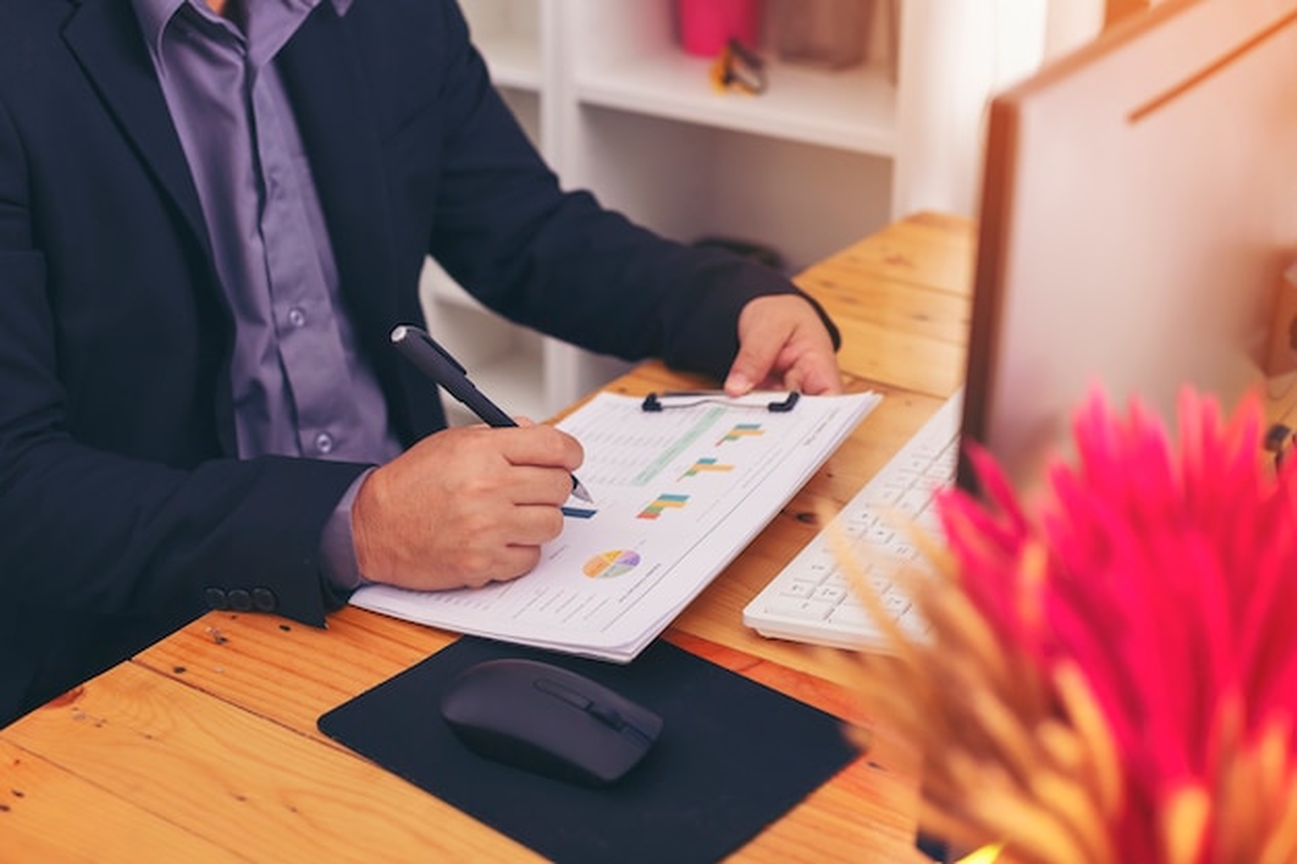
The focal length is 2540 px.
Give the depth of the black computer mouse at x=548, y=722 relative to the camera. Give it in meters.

1.147 m

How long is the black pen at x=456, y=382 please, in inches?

5.5 in

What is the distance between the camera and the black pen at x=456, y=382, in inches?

53.1 in

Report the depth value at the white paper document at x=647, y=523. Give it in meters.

1.322 m

